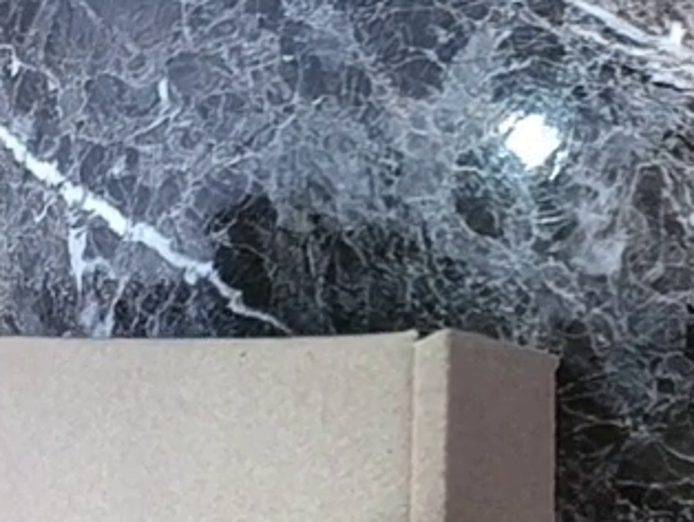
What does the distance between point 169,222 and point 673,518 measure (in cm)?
14.5

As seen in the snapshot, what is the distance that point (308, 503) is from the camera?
0.345 feet

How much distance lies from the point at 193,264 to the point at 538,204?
0.302ft

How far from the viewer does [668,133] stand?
135 mm

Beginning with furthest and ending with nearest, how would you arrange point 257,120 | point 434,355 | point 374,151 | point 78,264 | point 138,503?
point 78,264
point 257,120
point 374,151
point 138,503
point 434,355

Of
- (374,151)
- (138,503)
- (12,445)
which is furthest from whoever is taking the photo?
(374,151)

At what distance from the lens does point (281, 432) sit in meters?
0.110

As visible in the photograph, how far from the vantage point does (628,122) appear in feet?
0.458

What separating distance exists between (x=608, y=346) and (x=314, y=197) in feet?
0.252

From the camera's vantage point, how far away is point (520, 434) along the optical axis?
117 mm

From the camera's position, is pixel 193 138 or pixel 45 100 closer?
pixel 193 138

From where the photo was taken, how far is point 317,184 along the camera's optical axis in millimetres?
177

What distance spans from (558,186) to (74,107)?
167 mm

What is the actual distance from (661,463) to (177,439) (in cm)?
8.4

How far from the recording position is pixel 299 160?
0.182 meters

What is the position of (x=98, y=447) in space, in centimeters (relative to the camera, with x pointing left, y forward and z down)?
(4.5, 13.0, 3.4)

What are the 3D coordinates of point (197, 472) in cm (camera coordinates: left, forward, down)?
(2.4, 11.7, 3.4)

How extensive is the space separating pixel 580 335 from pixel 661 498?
0.035m

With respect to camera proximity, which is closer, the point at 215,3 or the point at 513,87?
the point at 513,87

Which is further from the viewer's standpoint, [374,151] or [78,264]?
[78,264]

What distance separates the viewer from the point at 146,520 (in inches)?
4.74

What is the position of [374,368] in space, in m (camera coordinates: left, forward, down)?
(-0.004, 0.104, 0.015)

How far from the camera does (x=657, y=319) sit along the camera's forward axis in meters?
0.130
